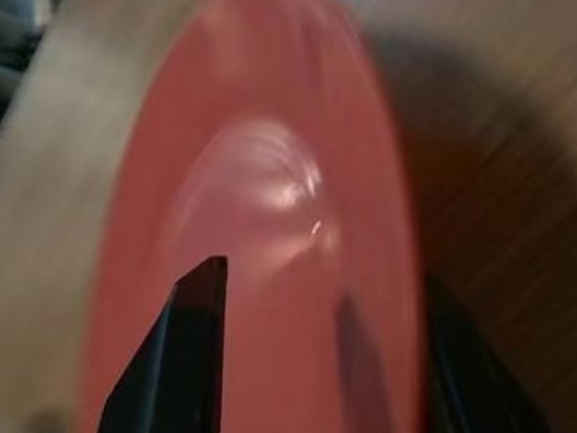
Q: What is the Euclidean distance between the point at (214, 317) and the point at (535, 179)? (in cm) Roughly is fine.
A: 7 centimeters
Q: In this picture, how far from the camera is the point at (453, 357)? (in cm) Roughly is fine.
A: Approximately 8 centimeters.
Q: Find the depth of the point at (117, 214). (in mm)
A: That's 228 millimeters.
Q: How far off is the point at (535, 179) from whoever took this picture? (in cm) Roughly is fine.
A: I'd say 12 centimeters.
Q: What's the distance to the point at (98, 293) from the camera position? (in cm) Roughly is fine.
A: Approximately 23 centimeters.
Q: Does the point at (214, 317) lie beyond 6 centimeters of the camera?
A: yes
